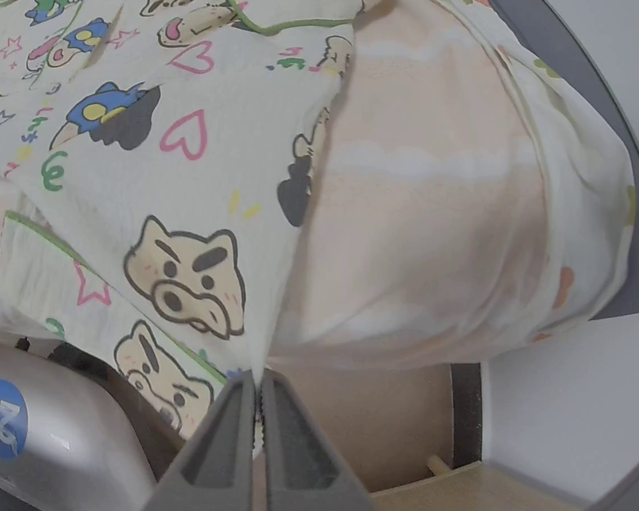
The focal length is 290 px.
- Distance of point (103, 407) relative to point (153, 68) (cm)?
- Somewhere around 34.4 cm.
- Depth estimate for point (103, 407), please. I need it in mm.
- That's 253 mm.
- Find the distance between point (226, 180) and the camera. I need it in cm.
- Roughly 9.6 cm.
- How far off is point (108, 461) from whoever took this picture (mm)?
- About 231 mm.
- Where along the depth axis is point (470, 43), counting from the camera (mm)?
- Close to 141 mm.
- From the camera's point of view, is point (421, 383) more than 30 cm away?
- yes
